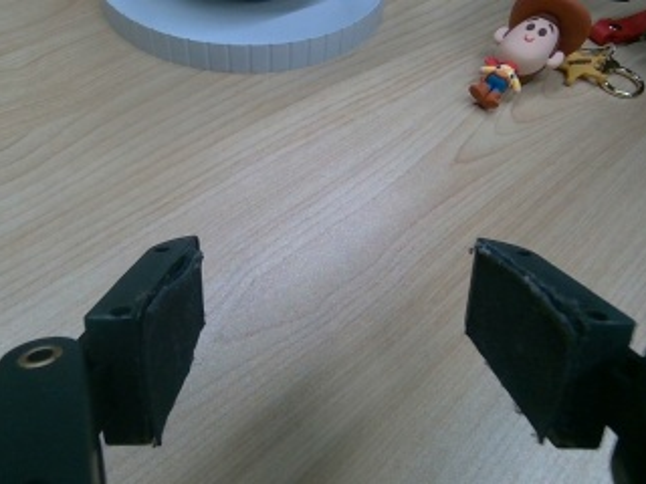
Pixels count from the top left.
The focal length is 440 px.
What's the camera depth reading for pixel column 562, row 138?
21.8 centimetres

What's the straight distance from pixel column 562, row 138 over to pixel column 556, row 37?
5.6 centimetres

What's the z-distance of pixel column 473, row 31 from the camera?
26.3 centimetres

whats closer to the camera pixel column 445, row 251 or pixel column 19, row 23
pixel column 445, row 251

